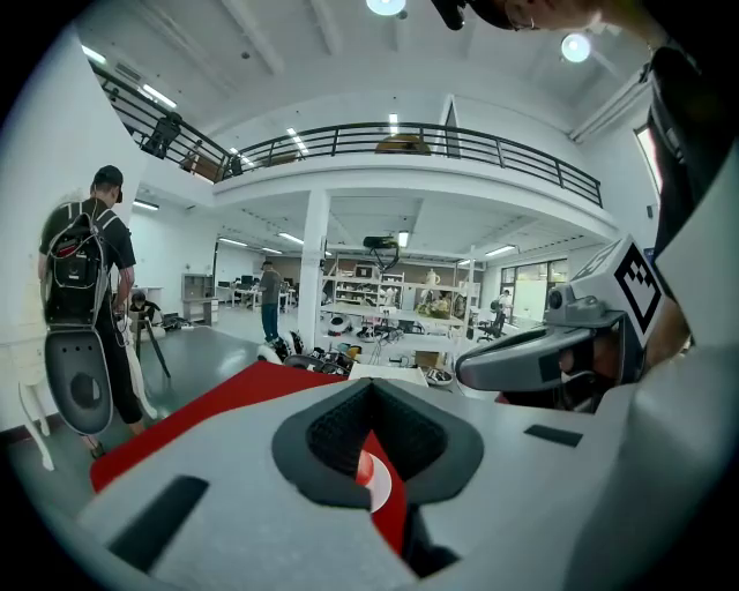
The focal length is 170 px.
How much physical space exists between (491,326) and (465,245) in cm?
253.4

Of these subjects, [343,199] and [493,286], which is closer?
[343,199]

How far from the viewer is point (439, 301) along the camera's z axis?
2130mm

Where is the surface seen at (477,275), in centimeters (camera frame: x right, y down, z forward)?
(383.5, -63.2, 563.1)

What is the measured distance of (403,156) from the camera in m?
1.876

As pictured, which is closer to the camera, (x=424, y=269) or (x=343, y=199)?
(x=343, y=199)

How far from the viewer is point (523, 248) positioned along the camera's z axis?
13.786ft

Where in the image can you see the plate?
(378,493)

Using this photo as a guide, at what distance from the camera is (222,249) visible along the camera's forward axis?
5382 mm

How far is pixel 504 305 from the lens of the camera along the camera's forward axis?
4.396 m

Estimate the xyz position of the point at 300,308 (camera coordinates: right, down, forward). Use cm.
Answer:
(-93.6, 21.5, 227.3)

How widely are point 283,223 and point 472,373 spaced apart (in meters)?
5.221

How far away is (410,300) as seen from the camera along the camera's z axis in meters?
6.965

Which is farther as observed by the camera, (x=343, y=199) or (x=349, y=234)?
(x=349, y=234)

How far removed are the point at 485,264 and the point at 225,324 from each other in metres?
8.041

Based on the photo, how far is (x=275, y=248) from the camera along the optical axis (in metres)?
5.810

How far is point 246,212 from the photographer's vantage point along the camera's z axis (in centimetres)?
343.7

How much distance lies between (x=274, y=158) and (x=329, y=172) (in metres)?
1.557
